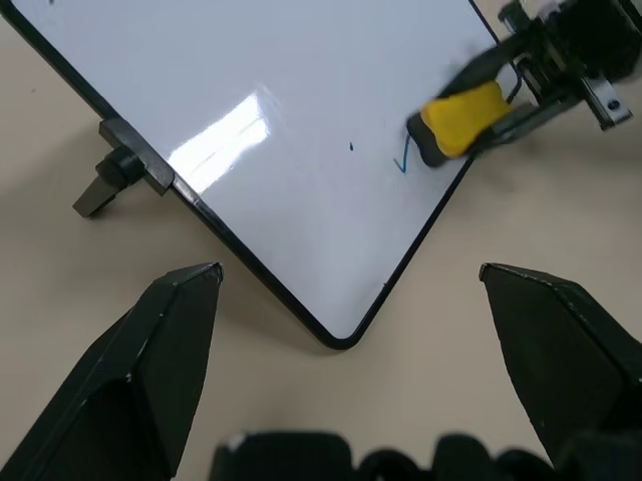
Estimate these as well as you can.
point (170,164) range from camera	153 mm
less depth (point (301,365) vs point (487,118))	Point (301,365)
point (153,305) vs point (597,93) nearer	Point (153,305)
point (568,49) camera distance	215 mm
